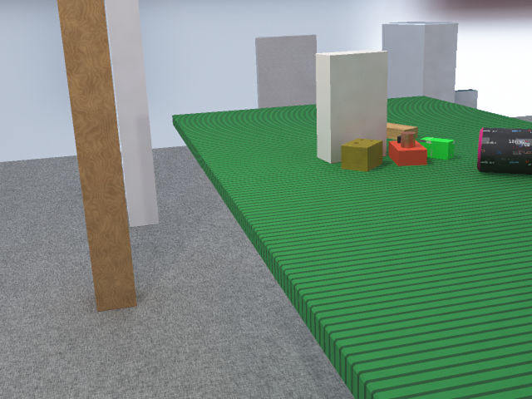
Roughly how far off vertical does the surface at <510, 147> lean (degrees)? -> 21 degrees.
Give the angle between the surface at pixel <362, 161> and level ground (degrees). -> 90 degrees.
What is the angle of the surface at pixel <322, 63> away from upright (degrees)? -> 0 degrees.
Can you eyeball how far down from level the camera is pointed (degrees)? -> 17 degrees.
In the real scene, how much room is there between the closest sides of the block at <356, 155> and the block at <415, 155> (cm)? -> 2.3 cm.
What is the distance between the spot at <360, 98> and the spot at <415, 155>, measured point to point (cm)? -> 14.3 cm.
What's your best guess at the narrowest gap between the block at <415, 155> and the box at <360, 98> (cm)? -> 0.6 cm.
